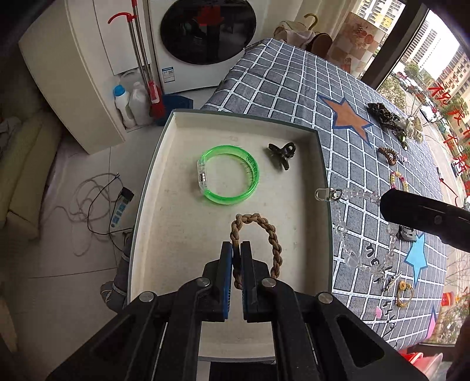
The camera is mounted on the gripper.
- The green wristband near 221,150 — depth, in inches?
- 9.1 in
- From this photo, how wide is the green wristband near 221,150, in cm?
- 7.5 cm
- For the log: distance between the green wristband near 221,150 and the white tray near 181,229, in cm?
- 11.3 cm
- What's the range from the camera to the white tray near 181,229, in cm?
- 19.9 cm
